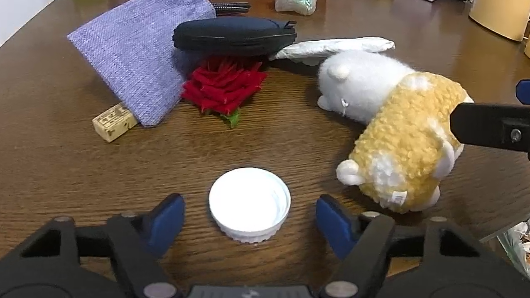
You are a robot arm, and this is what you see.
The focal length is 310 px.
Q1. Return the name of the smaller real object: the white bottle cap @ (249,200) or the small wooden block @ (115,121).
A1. small wooden block

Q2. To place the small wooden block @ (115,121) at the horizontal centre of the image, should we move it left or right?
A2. right

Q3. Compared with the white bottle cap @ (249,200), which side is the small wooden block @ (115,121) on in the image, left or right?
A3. left

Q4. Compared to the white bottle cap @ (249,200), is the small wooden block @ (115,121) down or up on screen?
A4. up

